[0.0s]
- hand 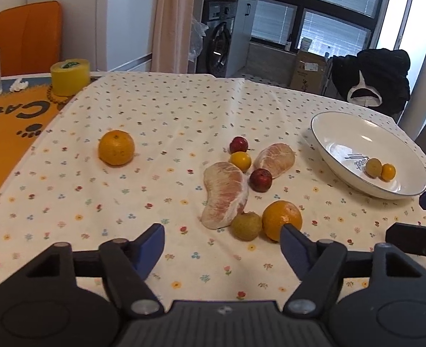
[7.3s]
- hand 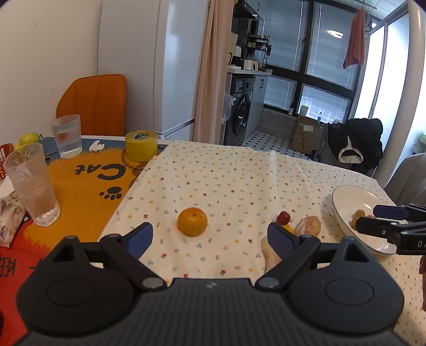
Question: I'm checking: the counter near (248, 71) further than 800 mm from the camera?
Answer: yes

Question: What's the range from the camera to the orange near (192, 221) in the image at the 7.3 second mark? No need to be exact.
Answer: Approximately 271 mm.

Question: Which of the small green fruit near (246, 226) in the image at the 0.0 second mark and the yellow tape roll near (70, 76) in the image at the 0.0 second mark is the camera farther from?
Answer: The yellow tape roll is further.

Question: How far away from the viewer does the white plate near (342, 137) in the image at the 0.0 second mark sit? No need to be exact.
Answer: Looks like 406 mm.

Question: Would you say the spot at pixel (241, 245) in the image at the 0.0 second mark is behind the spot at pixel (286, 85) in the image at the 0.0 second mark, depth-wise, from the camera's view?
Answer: no

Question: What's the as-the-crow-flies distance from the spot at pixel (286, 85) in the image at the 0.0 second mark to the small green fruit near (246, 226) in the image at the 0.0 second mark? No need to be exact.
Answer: approx 2739 mm

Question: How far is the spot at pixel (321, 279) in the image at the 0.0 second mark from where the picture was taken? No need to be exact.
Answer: Looks like 71 mm.

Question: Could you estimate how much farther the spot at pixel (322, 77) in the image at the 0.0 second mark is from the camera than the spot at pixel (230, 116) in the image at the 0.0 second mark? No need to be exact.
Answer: By about 1884 mm.

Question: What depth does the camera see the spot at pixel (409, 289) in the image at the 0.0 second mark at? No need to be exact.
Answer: Roughly 55 mm.

